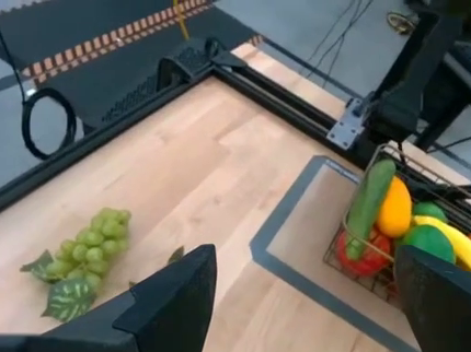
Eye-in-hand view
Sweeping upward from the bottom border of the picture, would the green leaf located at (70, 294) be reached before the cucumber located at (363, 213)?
Yes
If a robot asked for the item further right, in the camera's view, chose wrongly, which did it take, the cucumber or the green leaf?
The green leaf
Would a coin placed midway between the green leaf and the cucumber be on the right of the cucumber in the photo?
No
